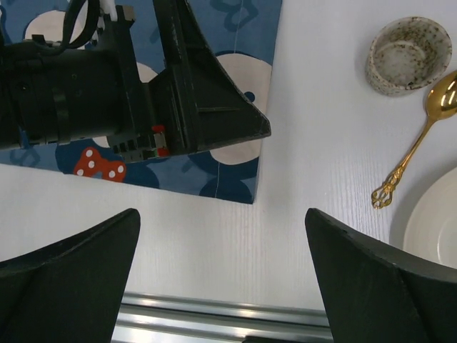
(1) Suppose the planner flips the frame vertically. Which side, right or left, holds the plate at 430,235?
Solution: right
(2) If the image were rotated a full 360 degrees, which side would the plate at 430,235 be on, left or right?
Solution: right
